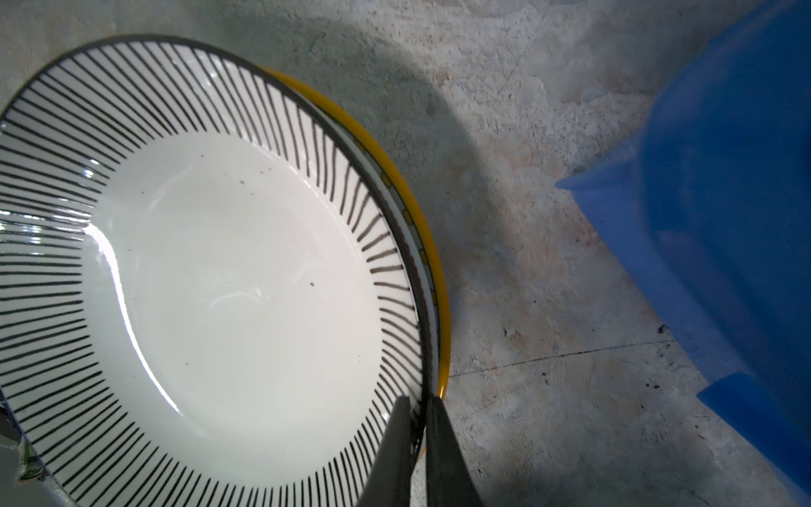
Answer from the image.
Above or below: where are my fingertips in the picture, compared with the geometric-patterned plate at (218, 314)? The fingertips appear below the geometric-patterned plate at (218, 314) in the picture.
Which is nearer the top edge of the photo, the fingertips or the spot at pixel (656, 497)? The fingertips are closer to the top edge than the spot at pixel (656, 497).
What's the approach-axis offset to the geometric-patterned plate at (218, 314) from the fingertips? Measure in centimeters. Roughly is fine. 5 cm more.
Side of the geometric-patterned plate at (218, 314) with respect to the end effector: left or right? Left!
